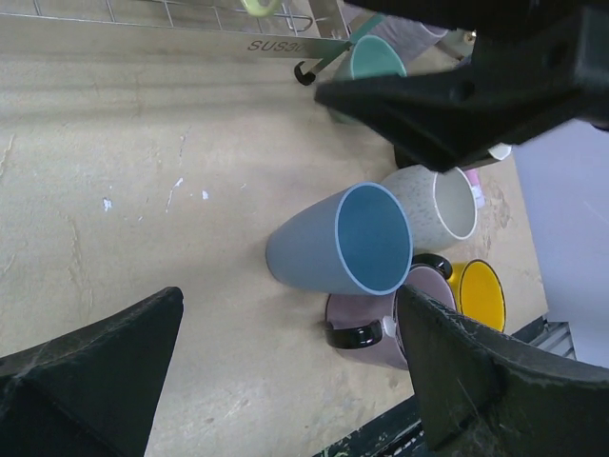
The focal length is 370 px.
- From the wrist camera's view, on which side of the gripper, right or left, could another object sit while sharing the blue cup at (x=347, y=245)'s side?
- right
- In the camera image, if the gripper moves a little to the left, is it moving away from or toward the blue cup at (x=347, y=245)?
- away from
